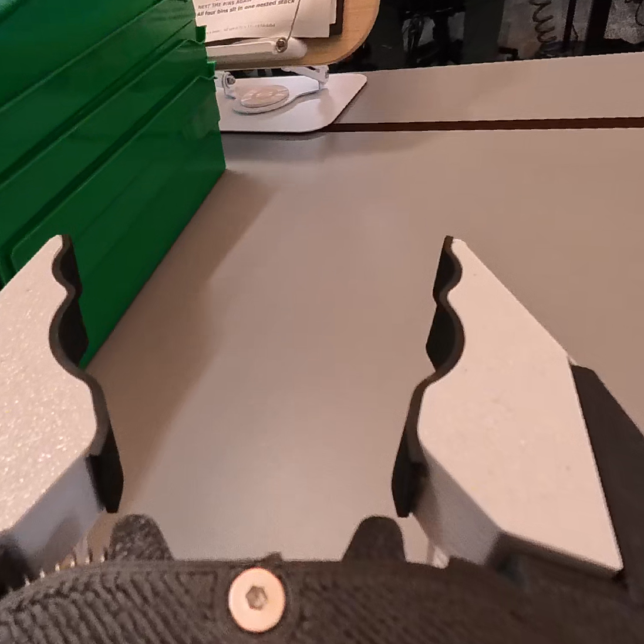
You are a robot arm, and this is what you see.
Which is farther out, the surface at (210, 190) or the surface at (494, 546)? The surface at (210, 190)
How far is the surface at (212, 163) located from the surface at (379, 522), in inches? A rough figure will do. Roughly 16 inches
What's the camera's distance to the surface at (212, 163), in inches? A rough figure will do. Roughly 17 inches
How far is the surface at (179, 2) from where the picture was taken, in inches? A rough figure will do. Roughly 13 inches
